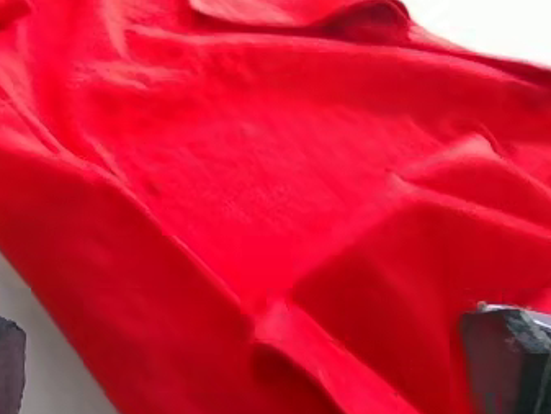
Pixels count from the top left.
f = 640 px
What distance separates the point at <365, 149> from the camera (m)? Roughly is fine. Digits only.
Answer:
0.23
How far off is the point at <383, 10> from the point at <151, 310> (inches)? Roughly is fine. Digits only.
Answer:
7
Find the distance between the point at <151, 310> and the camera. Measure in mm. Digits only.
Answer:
152
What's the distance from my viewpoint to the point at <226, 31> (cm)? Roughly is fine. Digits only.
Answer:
26
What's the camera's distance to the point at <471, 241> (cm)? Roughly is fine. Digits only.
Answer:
18
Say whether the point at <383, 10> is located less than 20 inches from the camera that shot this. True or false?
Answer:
true
